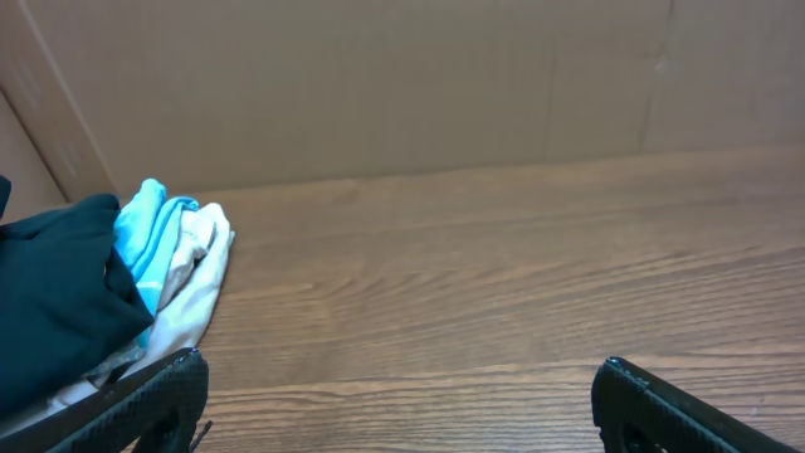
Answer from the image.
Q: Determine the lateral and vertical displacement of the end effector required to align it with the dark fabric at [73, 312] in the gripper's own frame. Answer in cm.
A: left 19.5 centimetres, down 7.8 centimetres
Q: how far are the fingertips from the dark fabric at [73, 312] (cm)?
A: about 24.2 centimetres
